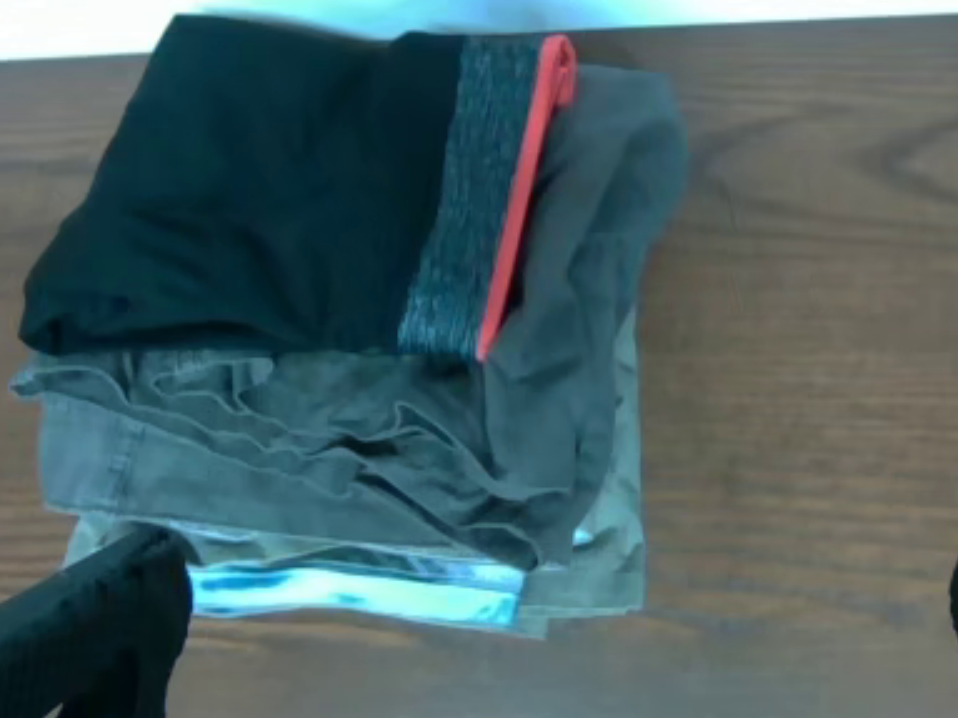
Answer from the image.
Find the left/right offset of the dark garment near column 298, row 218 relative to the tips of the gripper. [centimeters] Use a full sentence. The lateral move that lines the hand up with the dark garment near column 298, row 218 is 13.2 cm left.
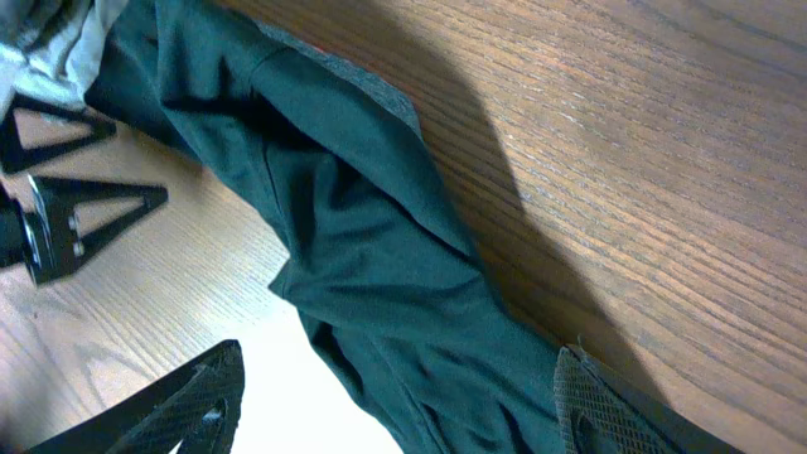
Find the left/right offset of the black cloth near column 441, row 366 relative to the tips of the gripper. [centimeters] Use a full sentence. The lateral move that lines the hand up with the black cloth near column 441, row 366 is 2.4 cm right.
